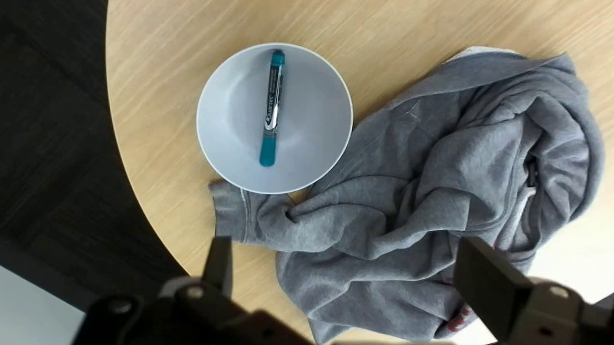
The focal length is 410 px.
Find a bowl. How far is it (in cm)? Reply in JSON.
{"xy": [318, 113], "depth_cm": 49.7}
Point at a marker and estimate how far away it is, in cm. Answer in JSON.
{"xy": [273, 110], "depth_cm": 48.5}
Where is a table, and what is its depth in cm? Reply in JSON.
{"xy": [154, 84], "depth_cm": 47.1}
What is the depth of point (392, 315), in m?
0.61
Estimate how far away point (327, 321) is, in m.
0.63
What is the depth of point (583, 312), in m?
0.11
